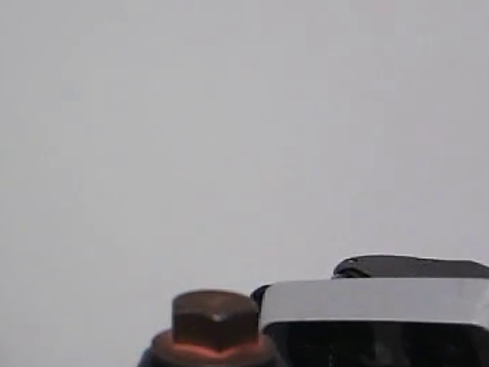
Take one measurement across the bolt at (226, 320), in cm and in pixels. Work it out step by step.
Actual size ≈ 1.3 cm
Edges: (171, 320), (257, 320)
Apparent size = 257 − 171 = 86 px
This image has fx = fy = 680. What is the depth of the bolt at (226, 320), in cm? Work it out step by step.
Distance from the camera = focal length × actual size / apparent size = 680 × 1.3 / 86 = 10.3 cm
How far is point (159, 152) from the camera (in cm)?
74.1
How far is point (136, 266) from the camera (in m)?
0.785
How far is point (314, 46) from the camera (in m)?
0.665
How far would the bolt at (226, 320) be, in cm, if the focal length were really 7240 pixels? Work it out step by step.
Distance from the camera = focal length × actual size / apparent size = 7240 × 1.3 / 86 = 109.4 cm
